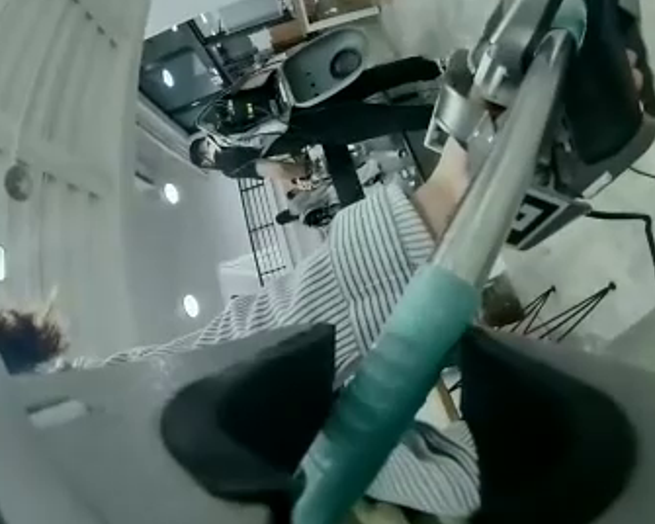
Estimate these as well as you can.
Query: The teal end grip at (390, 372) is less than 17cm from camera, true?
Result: yes
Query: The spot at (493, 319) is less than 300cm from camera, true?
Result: yes
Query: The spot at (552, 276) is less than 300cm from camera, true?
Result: yes
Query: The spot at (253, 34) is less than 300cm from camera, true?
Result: no
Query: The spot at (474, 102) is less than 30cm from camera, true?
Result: yes
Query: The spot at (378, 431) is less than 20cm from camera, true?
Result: yes
